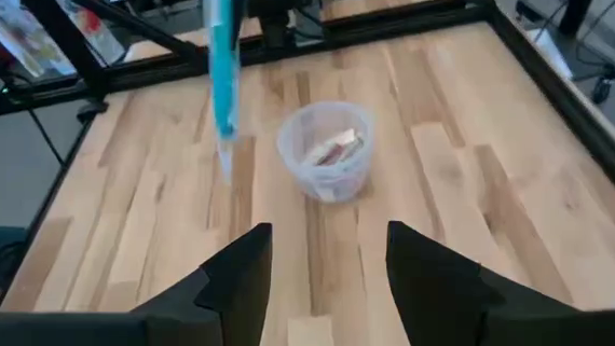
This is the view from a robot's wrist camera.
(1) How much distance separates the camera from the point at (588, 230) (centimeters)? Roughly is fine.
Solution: Its depth is about 35 cm.
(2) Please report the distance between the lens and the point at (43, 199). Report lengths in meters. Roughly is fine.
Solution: About 0.51 m.
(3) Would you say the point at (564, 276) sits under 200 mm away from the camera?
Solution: No.
